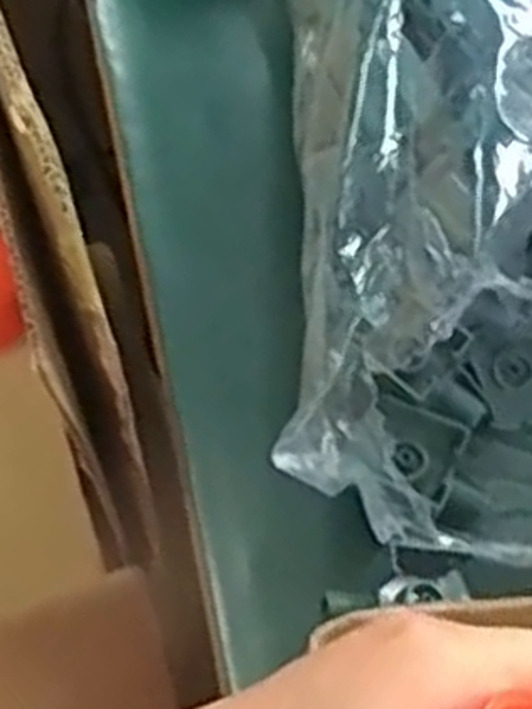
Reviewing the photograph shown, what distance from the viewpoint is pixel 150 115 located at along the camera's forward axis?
0.489 meters

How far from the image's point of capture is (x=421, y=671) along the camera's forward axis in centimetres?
24.3

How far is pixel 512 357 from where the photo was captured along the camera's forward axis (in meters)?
0.399

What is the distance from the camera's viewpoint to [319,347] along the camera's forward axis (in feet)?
1.177

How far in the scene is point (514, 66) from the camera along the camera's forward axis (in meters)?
0.360

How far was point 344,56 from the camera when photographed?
39.5cm

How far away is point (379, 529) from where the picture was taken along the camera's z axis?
0.355 m

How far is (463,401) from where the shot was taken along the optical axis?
14.87 inches

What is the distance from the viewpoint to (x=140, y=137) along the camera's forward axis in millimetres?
478
